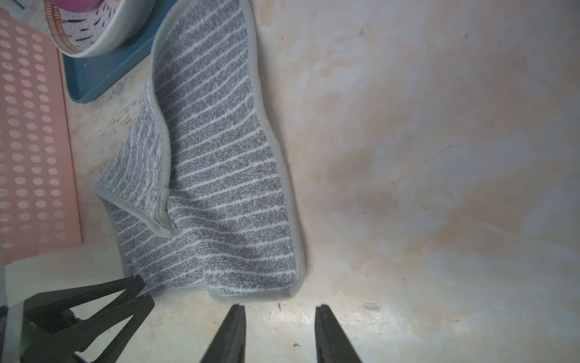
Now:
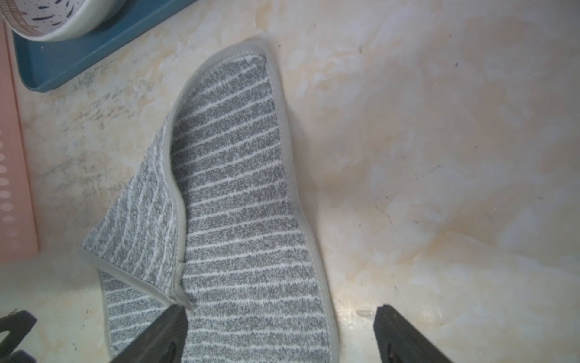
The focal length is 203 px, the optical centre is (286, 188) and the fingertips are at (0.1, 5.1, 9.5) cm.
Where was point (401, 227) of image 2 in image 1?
[408, 214]
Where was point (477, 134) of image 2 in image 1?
[491, 109]
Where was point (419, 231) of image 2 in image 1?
[429, 217]
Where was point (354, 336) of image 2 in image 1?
[360, 329]
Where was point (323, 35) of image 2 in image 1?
[324, 23]
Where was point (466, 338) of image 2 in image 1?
[485, 336]
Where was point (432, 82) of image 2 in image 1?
[439, 58]
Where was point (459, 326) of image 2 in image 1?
[476, 323]
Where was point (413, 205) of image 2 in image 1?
[420, 190]
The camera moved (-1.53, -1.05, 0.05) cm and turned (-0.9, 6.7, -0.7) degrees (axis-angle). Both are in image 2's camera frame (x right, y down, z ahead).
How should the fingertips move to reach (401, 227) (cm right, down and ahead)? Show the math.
Same point in image 1: (408, 214)
Lens distortion: small
Corrected for the turn = (408, 214) rotated by (0.9, -6.7, 0.7) degrees = (377, 211)
Disparity in x = 377 − 401 = -24 px
Pixels from centre = 377 − 286 = 91 px
Depth = (focal length × move right − pixels from centre × move ahead) ÷ disparity = (203 × (-1.53) − 91 × 0.05) ÷ (-24) = (-310.59 − 4.55) ÷ (-24) = -315.14 ÷ (-24) = 13.1 cm
Right of the camera ≈ 7.3 cm
Down from the camera ≈ 2.4 cm
Offset = (right, down, depth) − fingertips = (7.3, 2.4, 13.1) − (0.1, 5.1, 9.5) = (7.2, -2.7, 3.6) cm
Between the fingers? no
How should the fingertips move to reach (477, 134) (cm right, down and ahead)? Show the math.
Same point in image 1: (491, 109)
Lens distortion: small
Corrected for the turn = (491, 109) rotated by (0.9, -6.7, 0.7) degrees = (450, 116)
Disparity in x = 450 − 477 = -27 px
Pixels from centre = 450 − 286 = 164 px
Depth = (focal length × move right − pixels from centre × move ahead) ÷ disparity = (203 × (-1.53) − 164 × 0.05) ÷ (-27) = (-310.59 − 8.2) ÷ (-27) = -318.79 ÷ (-27) = 11.8 cm
Right of the camera ≈ 11.1 cm
Down from the camera ≈ -2.9 cm
Offset = (right, down, depth) − fingertips = (11.1, -2.9, 11.8) − (0.1, 5.1, 9.5) = (11.0, -8.0, 2.3) cm
Between the fingers? no
